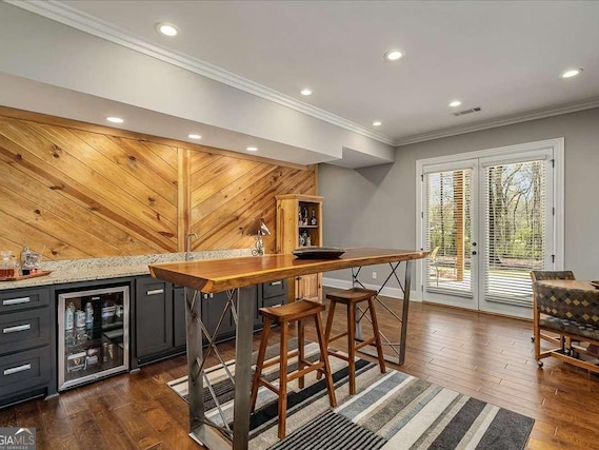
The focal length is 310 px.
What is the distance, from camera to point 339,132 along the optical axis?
15.3ft

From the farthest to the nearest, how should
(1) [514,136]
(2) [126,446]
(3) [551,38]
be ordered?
(1) [514,136] → (3) [551,38] → (2) [126,446]

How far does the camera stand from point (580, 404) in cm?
231

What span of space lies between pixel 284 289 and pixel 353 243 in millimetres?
2628

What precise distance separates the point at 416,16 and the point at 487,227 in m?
3.50

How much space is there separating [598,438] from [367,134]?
4.37 metres

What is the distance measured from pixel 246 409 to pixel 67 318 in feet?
6.56

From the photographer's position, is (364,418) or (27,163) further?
(27,163)

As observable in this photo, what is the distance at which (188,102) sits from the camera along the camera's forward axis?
2980mm

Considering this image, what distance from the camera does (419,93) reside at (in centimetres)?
369

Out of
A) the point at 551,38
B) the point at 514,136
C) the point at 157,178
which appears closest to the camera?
the point at 551,38

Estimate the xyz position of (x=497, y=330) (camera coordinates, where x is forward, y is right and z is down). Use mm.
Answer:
(3994, 2558, 1358)

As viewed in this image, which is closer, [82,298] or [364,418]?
[364,418]

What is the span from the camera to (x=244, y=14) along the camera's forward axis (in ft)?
7.63

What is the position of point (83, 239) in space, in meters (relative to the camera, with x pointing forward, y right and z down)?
(3.26, -2.21, 0.15)

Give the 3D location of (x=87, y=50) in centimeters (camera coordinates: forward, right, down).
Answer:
(240, -160, -132)

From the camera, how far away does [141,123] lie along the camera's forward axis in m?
3.13

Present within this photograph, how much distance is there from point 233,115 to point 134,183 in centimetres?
140

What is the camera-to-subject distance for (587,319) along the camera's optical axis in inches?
103

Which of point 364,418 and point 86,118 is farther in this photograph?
point 86,118

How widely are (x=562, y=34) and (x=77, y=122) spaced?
4459 mm

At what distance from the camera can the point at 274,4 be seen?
223 cm

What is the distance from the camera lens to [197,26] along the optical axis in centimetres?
246
